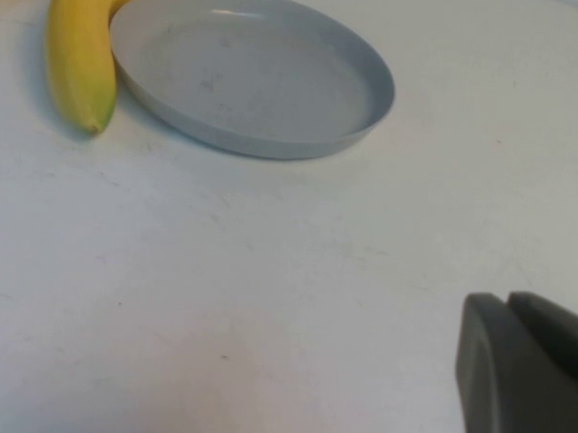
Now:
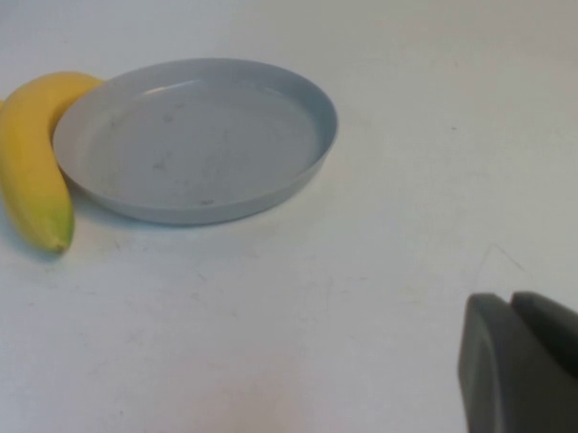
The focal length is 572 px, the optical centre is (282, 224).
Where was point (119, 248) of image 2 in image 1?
[150, 150]
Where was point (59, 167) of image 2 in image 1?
[112, 52]
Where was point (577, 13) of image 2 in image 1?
out of view
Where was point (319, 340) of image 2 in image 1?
[327, 296]
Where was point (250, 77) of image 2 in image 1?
[316, 30]
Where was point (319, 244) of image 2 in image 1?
[345, 207]
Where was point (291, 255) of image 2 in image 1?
[316, 209]
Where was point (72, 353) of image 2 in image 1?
[82, 232]
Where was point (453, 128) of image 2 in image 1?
[498, 141]
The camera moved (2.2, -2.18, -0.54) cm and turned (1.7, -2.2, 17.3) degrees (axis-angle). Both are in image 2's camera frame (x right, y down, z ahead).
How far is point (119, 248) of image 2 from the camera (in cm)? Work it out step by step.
Same point in image 1: (150, 150)
Lens distortion: small
Without the rotation = (150, 150) rotated by (-1.7, 2.2, -17.3) degrees = (160, 206)
Shift in y = 206 − 248 = -42 px
Pixels from centre = 206 − 224 = -18 px
Depth = (focal length × move down − pixels from centre × move ahead) ÷ shift = (572 × (-2.18) − (-18) × (-0.54)) ÷ (-42) = (-1246.96 − 9.72) ÷ (-42) = -1256.68 ÷ (-42) = 29.9 cm
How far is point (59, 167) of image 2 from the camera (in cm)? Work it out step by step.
Same point in image 1: (112, 52)
Lens distortion: small
Without the rotation = (112, 52) rotated by (-1.7, 2.2, -17.3) degrees = (97, 126)
Shift in y = 126 − 167 = -41 px
Pixels from centre = 126 − 224 = -98 px
Depth = (focal length × move down − pixels from centre × move ahead) ÷ shift = (572 × (-2.18) − (-98) × (-0.54)) ÷ (-41) = (-1246.96 − 52.92) ÷ (-41) = -1299.88 ÷ (-41) = 31.7 cm
